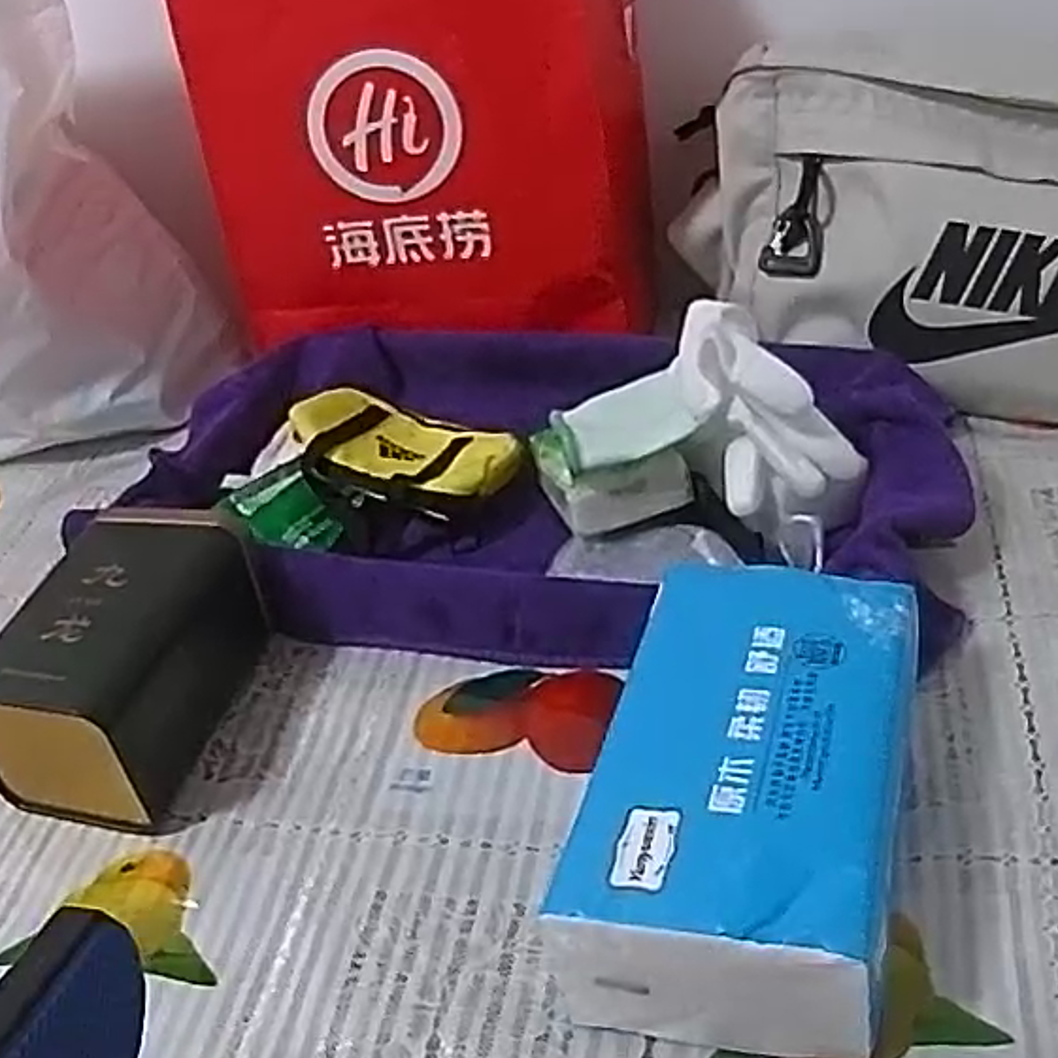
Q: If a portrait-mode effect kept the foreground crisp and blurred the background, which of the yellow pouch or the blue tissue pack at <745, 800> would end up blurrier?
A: the yellow pouch
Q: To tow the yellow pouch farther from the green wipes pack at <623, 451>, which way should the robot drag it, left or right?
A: left
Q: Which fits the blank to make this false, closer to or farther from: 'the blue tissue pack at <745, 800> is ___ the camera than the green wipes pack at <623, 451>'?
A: farther from
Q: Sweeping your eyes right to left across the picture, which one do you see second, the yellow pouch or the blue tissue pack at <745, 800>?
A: the yellow pouch
